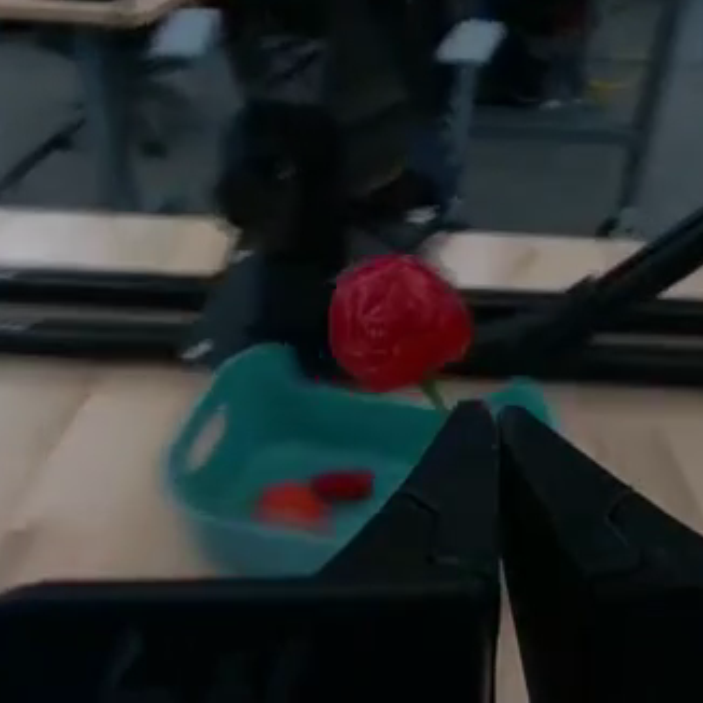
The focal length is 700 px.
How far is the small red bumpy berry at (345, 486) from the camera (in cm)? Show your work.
True span ≈ 2.9 cm
Edge pixels: (311, 486), (371, 486)
Apparent span = 371 − 311 = 60 px
Distance = focal length × true span ÷ apparent span = 700 × 2.9 ÷ 60 = 33.8 cm
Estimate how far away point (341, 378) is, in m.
0.391
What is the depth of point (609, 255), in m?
0.564
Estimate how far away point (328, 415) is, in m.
0.355
